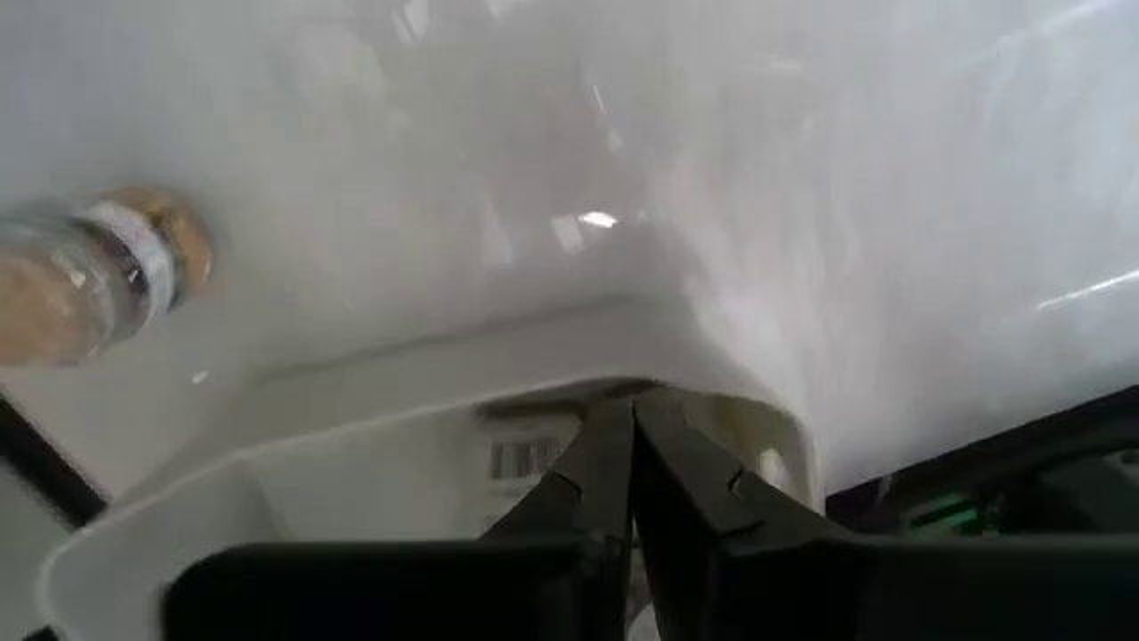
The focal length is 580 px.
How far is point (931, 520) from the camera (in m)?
0.248
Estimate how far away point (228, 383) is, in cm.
21.7
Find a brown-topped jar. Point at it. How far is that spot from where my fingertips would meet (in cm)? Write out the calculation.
Where the fingertips would meet: pixel (633, 421), depth: about 10.9 cm
Brown-topped jar: pixel (89, 276), depth: about 14.6 cm
Forward = object depth - fingertip depth = 14.6 - 10.9 = 3.7 cm
Right of the fingertips: about -13.4 cm
Down from the fingertips: about -3.0 cm
Total distance = sqrt(forward^2 + right^2 + down^2) = sqrt(3.7^2 + (-13.4)^2 + (-3.0)^2) = 14.2 cm
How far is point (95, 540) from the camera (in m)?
0.149
